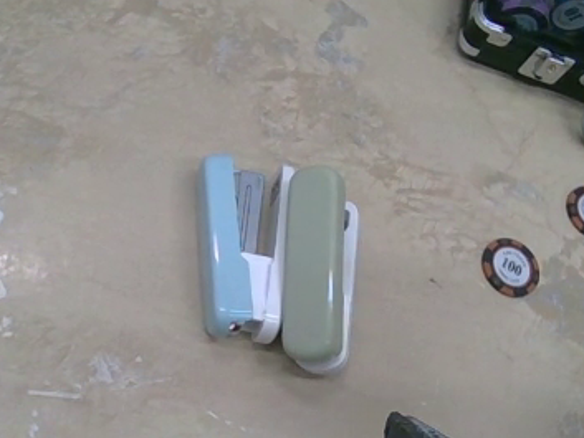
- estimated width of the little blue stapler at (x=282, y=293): 8.0 cm
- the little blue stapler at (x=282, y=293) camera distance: 37.6 cm
